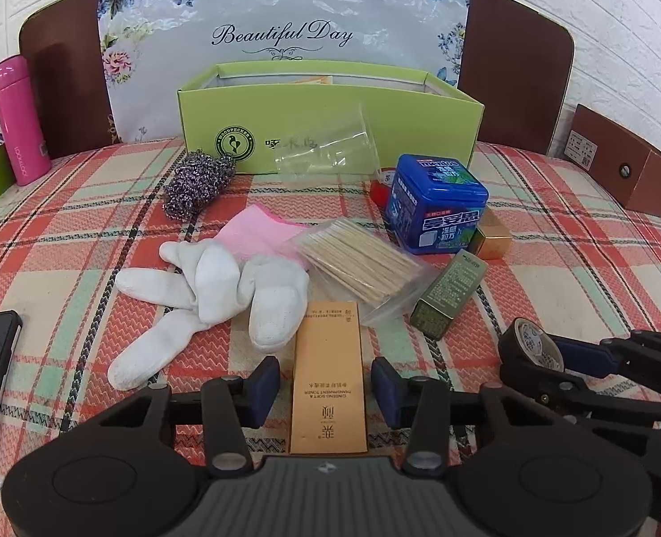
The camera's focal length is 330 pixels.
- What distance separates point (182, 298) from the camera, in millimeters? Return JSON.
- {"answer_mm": 181}
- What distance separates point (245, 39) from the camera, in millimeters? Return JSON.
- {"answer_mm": 329}
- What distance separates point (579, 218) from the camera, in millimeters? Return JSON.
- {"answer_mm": 315}
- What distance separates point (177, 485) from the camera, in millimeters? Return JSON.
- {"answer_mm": 48}
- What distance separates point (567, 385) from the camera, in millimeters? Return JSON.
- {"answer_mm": 115}
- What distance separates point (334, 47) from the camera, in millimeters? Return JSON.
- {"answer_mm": 350}
